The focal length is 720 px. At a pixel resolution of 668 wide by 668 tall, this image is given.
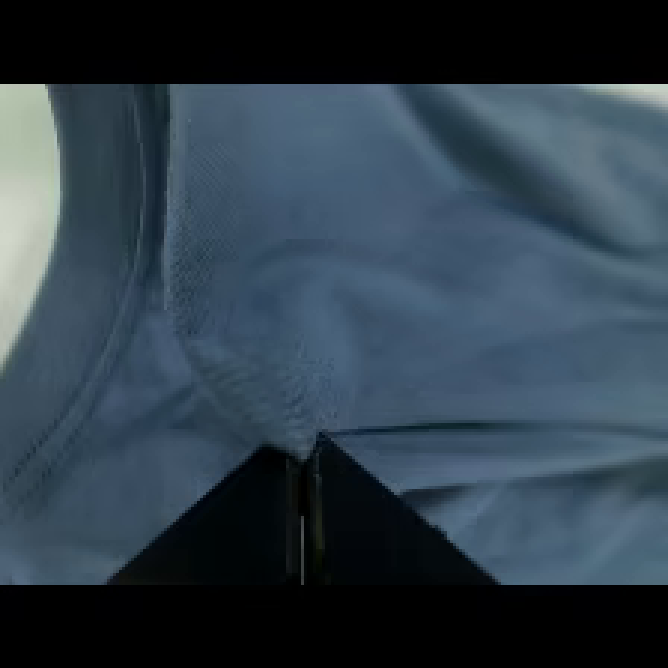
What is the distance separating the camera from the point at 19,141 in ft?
0.637
